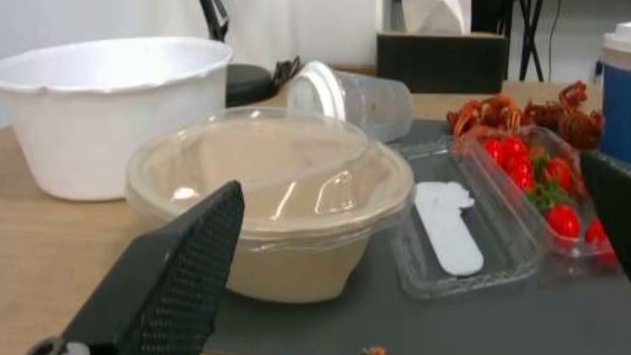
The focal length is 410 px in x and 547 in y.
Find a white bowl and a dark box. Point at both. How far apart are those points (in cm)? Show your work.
White bowl: pixel (88, 101), depth ≈ 34.7 cm
Dark box: pixel (432, 63), depth ≈ 70.6 cm
Gap in the image plane ≈ 35.7 cm
Depth gap = 70.6 - 34.7 = 35.9 cm
Total distance = √(gap in the image plane² + depth gap²) = √(35.7² + 35.9²) = 50.6 cm
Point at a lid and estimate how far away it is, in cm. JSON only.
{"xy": [315, 91], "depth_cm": 40.6}
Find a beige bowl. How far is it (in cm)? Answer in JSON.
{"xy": [324, 187], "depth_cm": 24.8}
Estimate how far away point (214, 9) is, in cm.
67.9
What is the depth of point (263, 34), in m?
0.830
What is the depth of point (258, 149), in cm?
33.9
